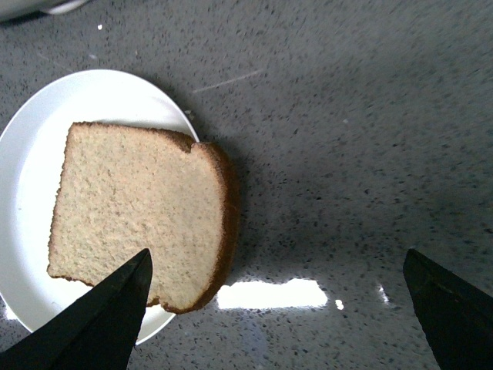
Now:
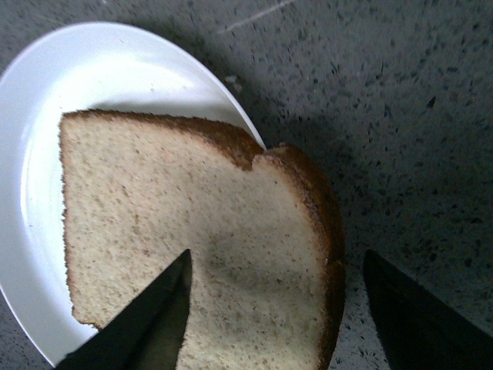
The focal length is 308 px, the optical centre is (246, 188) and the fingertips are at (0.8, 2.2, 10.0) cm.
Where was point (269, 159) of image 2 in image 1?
[199, 145]
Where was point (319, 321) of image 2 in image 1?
[218, 235]
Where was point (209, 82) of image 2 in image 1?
[173, 110]
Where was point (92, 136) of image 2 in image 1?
[91, 138]
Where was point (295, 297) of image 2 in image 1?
[207, 225]
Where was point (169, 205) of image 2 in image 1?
[139, 179]
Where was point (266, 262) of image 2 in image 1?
[193, 207]
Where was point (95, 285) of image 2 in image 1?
[72, 244]
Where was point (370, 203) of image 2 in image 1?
[263, 189]
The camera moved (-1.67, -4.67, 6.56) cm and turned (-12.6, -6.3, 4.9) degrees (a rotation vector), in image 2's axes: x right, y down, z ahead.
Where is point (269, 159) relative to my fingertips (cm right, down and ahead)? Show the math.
In image 1: (199, 145)
Lens distortion: small
Without the rotation = (199, 145) rotated by (12.6, 6.3, -4.9) degrees = (225, 77)
Shift in y = 77 − 159 = -82 px
Pixels from centre = 77 − 188 = -111 px
Depth = (focal length × move down − pixels from centre × move ahead) ÷ shift = (308 × (-4.67) − (-111) × 6.56) ÷ (-82) = (-1438.36 − (-728.16)) ÷ (-82) = -710.2 ÷ (-82) = 8.7 cm
Right of the camera = (x − centre x) × depth ÷ focal length = (269 − 246) × 8.7 ÷ 308 = 0.6 cm
Down from the camera = (y − centre y) × depth ÷ focal length = (159 − 188) × 8.7 ÷ 308 = -0.8 cm
From the fingertips = (right, down, depth) − fingertips = (0.6, -0.8, 8.7) − (0.8, 2.2, 10.0) = (-0.2, -3.0, -1.3) cm
Between the fingers? no
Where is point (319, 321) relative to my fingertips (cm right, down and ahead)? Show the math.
In image 1: (218, 235)
Lens distortion: small
Without the rotation = (218, 235) rotated by (12.6, 6.3, -4.9) degrees = (253, 168)
Shift in y = 168 − 321 = -153 px
Pixels from centre = 168 − 188 = -20 px
Depth = (focal length × move down − pixels from centre × move ahead) ÷ shift = (308 × (-4.67) − (-20) × 6.56) ÷ (-153) = (-1438.36 − (-131.2)) ÷ (-153) = -1307.16 ÷ (-153) = 8.5 cm
Right of the camera = (x − centre x) × depth ÷ focal length = (319 − 246) × 8.5 ÷ 308 = 2.0 cm
Down from the camera = (y − centre y) × depth ÷ focal length = (321 − 188) × 8.5 ÷ 308 = 3.7 cm
From the fingertips = (right, down, depth) − fingertips = (2.0, 3.7, 8.5) − (0.8, 2.2, 10.0) = (1.2, 1.5, -1.5) cm
Between the fingers? yes
